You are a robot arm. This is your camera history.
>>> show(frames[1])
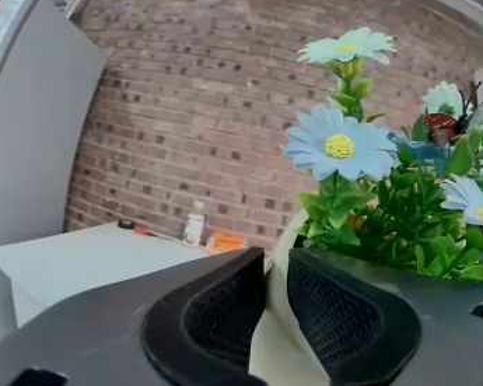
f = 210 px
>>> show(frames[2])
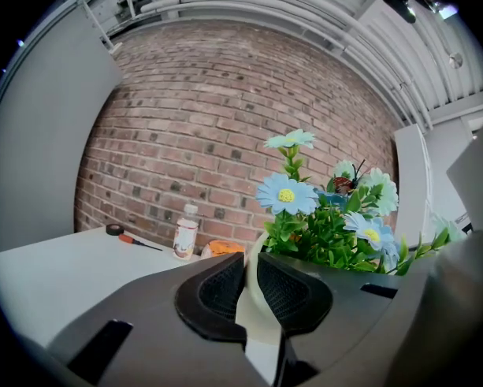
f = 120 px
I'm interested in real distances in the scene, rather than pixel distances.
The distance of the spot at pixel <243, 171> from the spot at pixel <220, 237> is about 26.6 cm.
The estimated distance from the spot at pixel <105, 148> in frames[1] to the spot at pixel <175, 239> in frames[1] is 55.8 cm.
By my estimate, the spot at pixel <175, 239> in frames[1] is 89.9 cm from the camera.
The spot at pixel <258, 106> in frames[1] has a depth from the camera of 87.5 cm.
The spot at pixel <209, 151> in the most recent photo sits 43.6 cm from the camera.
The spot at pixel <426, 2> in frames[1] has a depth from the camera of 70.5 cm.
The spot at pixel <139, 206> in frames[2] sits 40.2 cm from the camera.
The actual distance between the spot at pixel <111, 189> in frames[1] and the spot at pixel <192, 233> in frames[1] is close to 47.9 cm.
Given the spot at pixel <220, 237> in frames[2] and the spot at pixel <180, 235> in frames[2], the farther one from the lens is the spot at pixel <220, 237> in frames[2].
